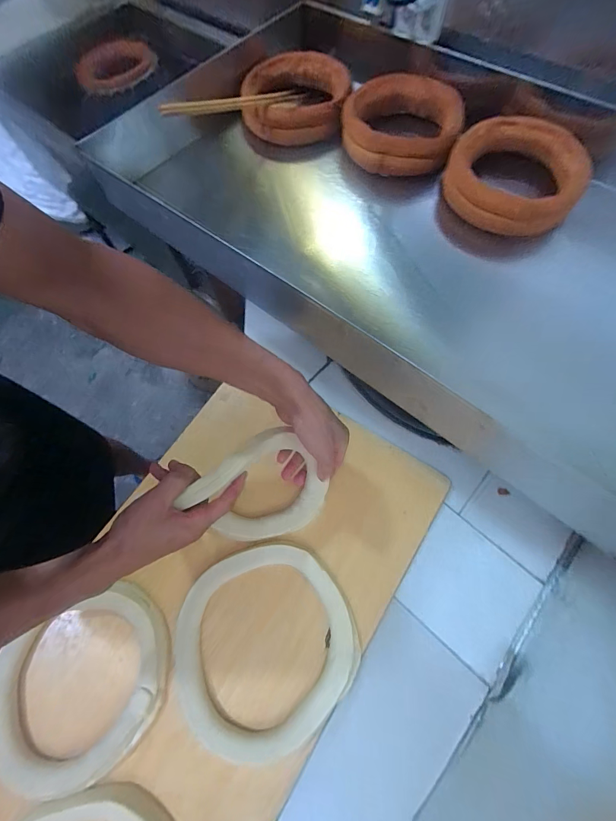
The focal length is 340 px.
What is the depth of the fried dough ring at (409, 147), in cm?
67.6
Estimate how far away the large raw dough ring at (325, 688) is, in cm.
44.5
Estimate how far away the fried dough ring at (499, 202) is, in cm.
59.7
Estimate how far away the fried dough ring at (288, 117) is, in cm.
72.1
